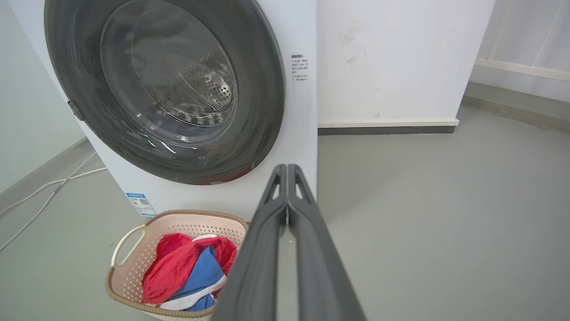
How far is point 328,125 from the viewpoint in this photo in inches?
43.62

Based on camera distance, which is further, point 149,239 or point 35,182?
point 35,182

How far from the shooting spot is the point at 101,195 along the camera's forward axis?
3.053ft

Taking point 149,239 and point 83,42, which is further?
point 149,239

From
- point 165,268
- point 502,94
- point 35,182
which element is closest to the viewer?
point 165,268

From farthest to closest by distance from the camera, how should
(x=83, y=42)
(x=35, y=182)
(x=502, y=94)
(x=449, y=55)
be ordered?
(x=502, y=94) → (x=35, y=182) → (x=449, y=55) → (x=83, y=42)

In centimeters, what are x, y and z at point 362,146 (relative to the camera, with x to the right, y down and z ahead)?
(37.7, -5.6, 104.2)

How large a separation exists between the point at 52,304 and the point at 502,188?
1472 millimetres

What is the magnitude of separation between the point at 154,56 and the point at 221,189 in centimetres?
35.7

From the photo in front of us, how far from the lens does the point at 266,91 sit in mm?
394

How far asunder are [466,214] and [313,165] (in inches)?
22.28

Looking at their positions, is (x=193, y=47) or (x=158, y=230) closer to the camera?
(x=193, y=47)

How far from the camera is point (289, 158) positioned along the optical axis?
52.5 centimetres

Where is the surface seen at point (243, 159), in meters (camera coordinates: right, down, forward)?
(-0.087, 0.003, 0.490)

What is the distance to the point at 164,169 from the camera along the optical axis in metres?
0.557

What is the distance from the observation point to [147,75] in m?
0.492

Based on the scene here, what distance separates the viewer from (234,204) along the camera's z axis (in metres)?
0.659

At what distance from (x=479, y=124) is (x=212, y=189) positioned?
4.375ft

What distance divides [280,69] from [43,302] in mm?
895

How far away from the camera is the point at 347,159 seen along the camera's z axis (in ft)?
3.196

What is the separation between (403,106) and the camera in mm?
1015

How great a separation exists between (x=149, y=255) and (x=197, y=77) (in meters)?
0.480

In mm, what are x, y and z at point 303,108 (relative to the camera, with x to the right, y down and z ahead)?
(41, -101, 446)
